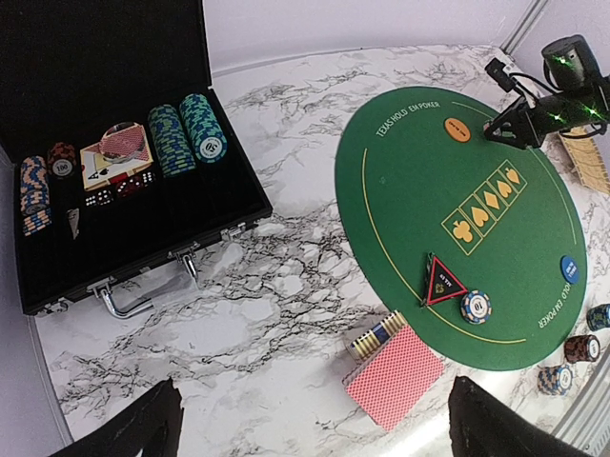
- lateral correction for the red-rimmed triangle: 15 cm to the right.
- the red-backed card deck L/R of the gripper: Right.
- depth to the black hinged case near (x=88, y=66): 27 cm.
- lateral correction for the black hinged case: Left.
- the red-backed card deck ahead of fingertips along the approach axis: 13 cm.
